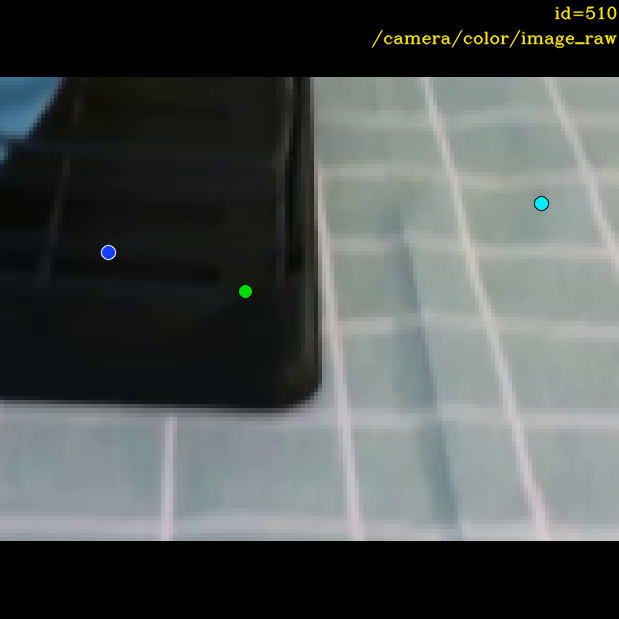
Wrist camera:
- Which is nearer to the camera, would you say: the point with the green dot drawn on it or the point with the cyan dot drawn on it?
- Pretty sure it's the point with the green dot drawn on it.
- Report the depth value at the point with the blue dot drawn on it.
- Depth: 39.8 cm.
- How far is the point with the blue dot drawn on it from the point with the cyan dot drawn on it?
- Approximately 15.0 cm.
